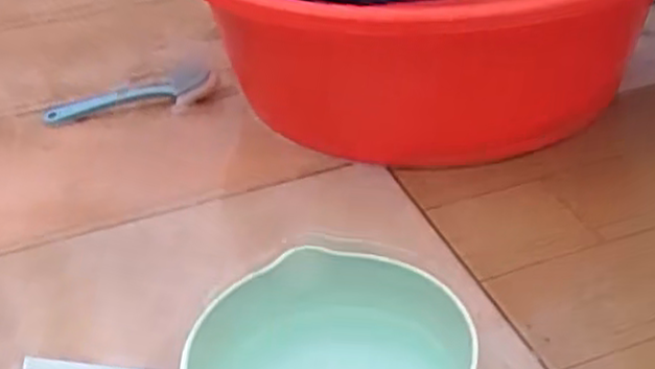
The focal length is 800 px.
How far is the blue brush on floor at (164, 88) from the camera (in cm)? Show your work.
Edges: (46, 124), (213, 72)
Physical size ≈ 22.4 cm
Size in pixels = √((213 - 46)² + (124 - 72)²) = 175 px
Distance from the camera = focal length × physical size / size in pixels = 800 × 22.4 / 175 = 102.4 cm
